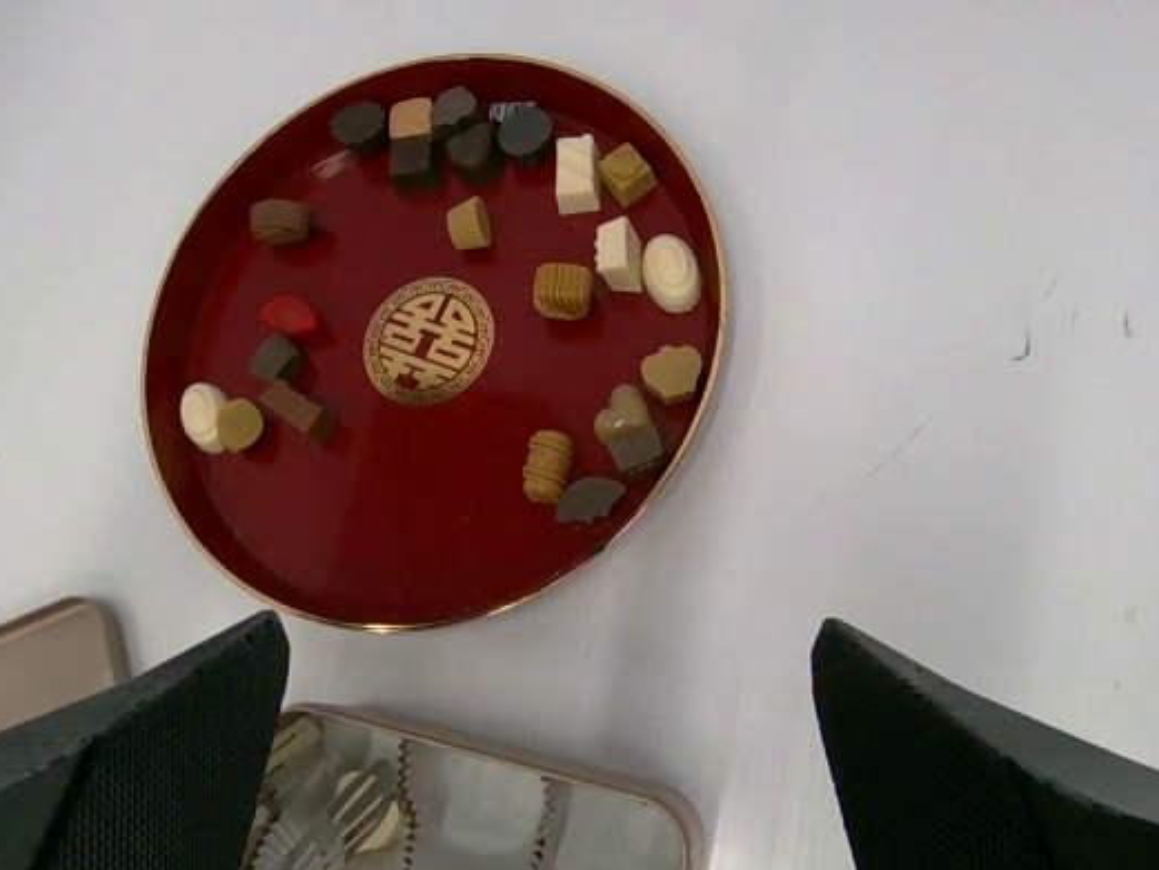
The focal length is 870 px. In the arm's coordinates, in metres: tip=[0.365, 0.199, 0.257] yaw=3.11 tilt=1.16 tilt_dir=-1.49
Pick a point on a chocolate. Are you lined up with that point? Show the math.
Chocolate: pixel (526, 134)
Spot straight below the gripper: (693, 722)
Error right in the image ≈ -0.073 m
Error up in the image ≈ 0.295 m
Image right, in the arm's axes = (cos(yaw), sin(yaw)) = (cos(3.11), sin(3.11)) = (-1.000, 0.032)
Image up, in the arm's axes = (-sin(yaw), cos(yaw)) = (-0.032, -1.000)
Move = error right × image right + error up × image up = -0.073 × (-1.000, 0.032) + 0.295 × (-0.032, -1.000) = (0.064, -0.297) m
New position = tip + move = (0.365, 0.199) + (0.064, -0.297) = (0.429, -0.098) m
Length of the move = √(0.064² + (-0.297)²) = 0.304 m
Lined up (within 0.02 m)? 0.304 ≥ 0.02, so no
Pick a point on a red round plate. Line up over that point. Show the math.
Red round plate: pixel (392, 528)
Spot straight below the gripper: (693, 722)
Error right in the image ≈ -0.139 m
Error up in the image ≈ 0.091 m
Image right, in the arm's axes = (cos(yaw), sin(yaw)) = (cos(3.11), sin(3.11)) = (-1.000, 0.032)
Image up, in the arm's axes = (-sin(yaw), cos(yaw)) = (-0.032, -1.000)
Move = error right × image right + error up × image up = -0.139 × (-1.000, 0.032) + 0.091 × (-0.032, -1.000) = (0.136, -0.095) m
New position = tip + move = (0.365, 0.199) + (0.136, -0.095) = (0.501, 0.104) m
Length of the move = √(0.136² + (-0.095)²) = 0.166 m
Lined up before the move (within 0.02 m)? 0.166 ≥ 0.02, so no
